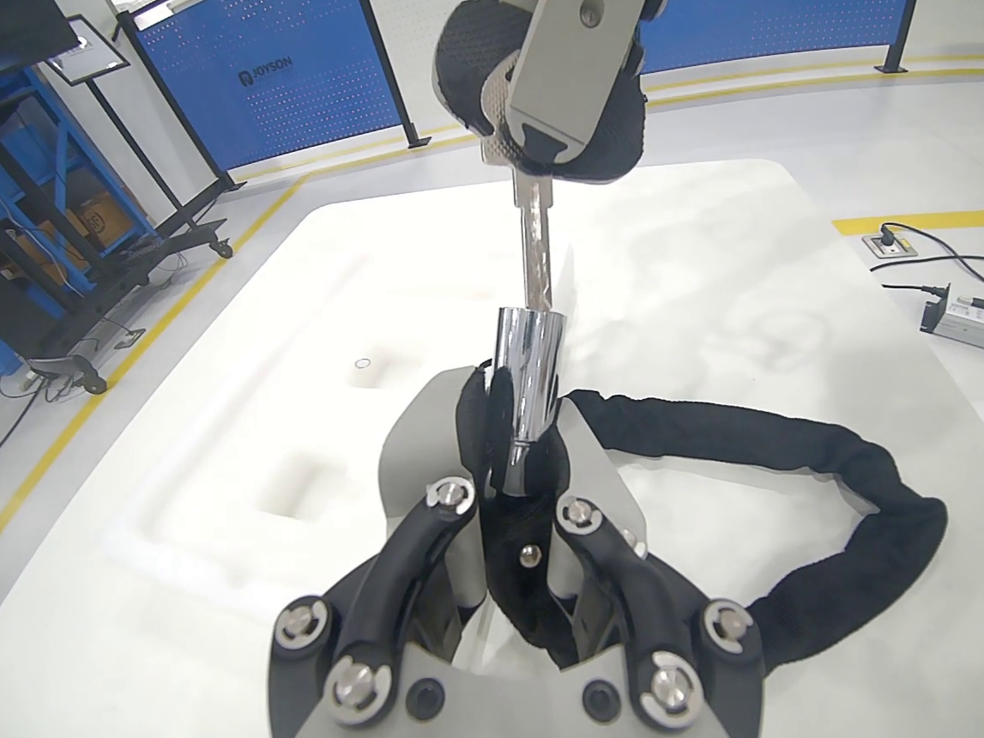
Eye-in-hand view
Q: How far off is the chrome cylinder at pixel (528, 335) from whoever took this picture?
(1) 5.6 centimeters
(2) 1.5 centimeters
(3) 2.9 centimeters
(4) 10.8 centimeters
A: (4) 10.8 centimeters
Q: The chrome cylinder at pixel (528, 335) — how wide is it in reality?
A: 1.9 centimeters
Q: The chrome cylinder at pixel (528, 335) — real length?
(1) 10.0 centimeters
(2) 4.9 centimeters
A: (2) 4.9 centimeters
